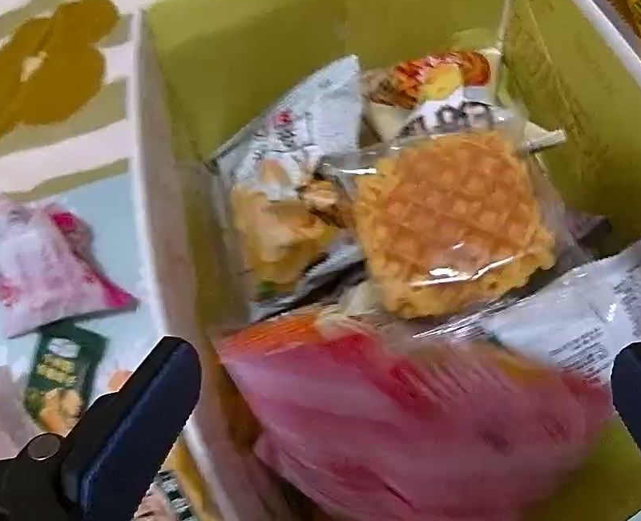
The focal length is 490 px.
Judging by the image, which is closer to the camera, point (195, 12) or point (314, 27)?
point (195, 12)

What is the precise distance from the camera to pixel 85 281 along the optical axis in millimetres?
277

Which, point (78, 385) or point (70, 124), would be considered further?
point (70, 124)

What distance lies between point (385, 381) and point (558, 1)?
0.247 m

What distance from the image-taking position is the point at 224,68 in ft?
0.907

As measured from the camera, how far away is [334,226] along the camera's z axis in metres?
0.245

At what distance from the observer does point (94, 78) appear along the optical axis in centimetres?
59.8

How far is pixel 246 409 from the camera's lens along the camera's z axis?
214 millimetres

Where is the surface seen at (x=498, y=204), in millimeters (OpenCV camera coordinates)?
(73, -23, 194)

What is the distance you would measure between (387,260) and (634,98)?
0.165 meters

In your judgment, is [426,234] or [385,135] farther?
[385,135]

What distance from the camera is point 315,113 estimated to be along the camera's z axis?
250mm

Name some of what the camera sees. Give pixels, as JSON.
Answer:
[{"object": "pink packet", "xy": [417, 435]}]

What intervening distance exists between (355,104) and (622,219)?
0.173 meters

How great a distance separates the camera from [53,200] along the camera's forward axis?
0.350 meters

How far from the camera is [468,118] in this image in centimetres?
24.9

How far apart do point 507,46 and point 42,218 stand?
0.335 meters

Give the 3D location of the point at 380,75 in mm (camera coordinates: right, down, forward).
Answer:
(36, -116, 296)
